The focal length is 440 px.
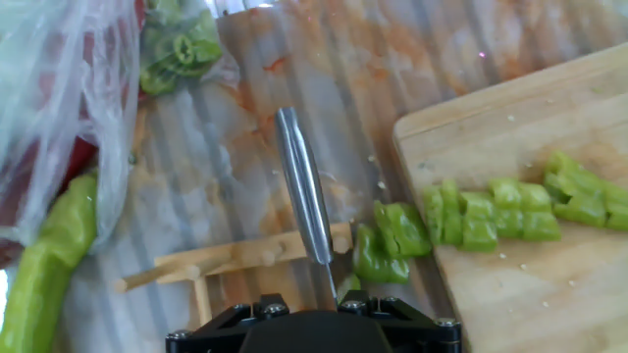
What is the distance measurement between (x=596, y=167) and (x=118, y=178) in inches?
14.45

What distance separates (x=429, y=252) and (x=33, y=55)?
0.31 meters

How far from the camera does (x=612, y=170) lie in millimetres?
349

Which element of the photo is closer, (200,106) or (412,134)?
(412,134)

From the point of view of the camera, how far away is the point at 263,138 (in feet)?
1.23

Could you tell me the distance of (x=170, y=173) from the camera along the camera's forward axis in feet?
1.23

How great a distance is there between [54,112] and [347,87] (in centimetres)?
21.9

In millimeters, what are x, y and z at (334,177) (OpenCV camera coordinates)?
(13, -4, 370)

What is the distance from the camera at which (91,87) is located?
30.0 centimetres

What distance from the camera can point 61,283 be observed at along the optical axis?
1.148 feet

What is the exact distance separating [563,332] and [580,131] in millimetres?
157

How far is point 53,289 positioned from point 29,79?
160 mm

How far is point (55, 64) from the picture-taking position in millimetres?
286

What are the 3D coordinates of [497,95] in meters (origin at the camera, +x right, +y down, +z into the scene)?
(0.144, -0.070, 0.355)

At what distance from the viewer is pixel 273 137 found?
374 millimetres

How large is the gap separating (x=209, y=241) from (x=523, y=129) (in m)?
0.27

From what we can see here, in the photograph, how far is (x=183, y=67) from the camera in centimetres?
36.0

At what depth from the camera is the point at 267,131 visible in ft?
1.23

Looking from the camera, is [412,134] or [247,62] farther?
[247,62]

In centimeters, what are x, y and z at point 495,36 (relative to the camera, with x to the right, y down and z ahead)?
(14.9, -12.3, 37.6)

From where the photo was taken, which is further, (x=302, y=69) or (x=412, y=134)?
(x=302, y=69)
